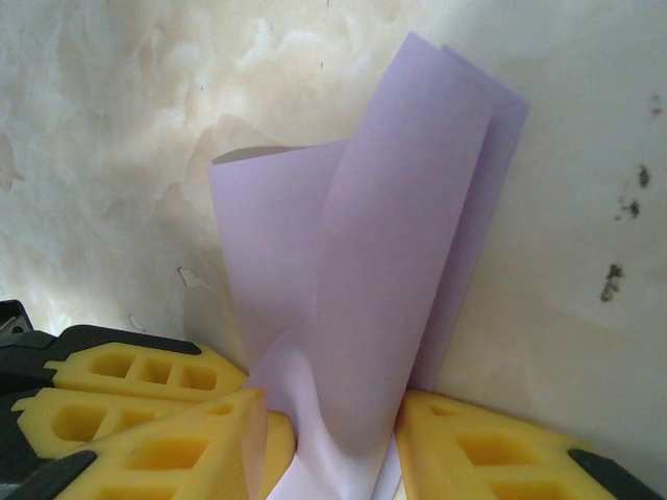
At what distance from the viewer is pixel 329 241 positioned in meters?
0.090

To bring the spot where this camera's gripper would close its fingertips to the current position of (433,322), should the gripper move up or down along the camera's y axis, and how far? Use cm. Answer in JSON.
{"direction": "up", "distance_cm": 2.2}

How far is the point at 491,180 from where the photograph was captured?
69 mm

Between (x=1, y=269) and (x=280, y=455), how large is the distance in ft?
0.883

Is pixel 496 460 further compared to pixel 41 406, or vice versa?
pixel 41 406

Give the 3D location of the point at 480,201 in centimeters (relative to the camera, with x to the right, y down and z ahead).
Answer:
(2.5, -0.9, 7.1)

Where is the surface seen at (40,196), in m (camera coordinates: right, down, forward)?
(-0.142, -0.028, 0.196)

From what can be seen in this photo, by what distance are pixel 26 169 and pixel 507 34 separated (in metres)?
0.223

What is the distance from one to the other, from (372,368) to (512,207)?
0.143 feet

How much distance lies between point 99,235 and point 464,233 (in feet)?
0.493

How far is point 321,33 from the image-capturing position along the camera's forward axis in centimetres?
8.1

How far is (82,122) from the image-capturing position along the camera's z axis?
151 mm

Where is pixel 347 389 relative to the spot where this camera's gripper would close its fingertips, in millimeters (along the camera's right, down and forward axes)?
(3, -5, 0)

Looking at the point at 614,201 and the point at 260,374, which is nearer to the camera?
the point at 614,201

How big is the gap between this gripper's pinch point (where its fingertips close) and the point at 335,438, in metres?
0.013

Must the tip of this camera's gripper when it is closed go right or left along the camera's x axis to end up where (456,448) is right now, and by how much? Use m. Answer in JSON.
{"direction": "right", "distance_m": 0.019}

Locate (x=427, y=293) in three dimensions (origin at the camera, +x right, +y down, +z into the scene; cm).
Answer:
(1.8, 0.7, 7.8)

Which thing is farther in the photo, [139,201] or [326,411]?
[139,201]

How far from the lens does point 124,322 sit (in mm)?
172

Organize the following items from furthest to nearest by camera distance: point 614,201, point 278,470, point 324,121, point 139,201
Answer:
point 139,201 > point 278,470 > point 324,121 > point 614,201

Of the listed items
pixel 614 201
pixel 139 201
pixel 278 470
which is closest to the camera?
pixel 614 201

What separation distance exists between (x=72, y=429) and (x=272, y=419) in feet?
0.156

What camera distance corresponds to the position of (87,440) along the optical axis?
98 millimetres

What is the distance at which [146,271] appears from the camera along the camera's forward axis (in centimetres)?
15.0

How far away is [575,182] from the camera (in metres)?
0.061

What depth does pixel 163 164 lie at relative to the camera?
0.126m
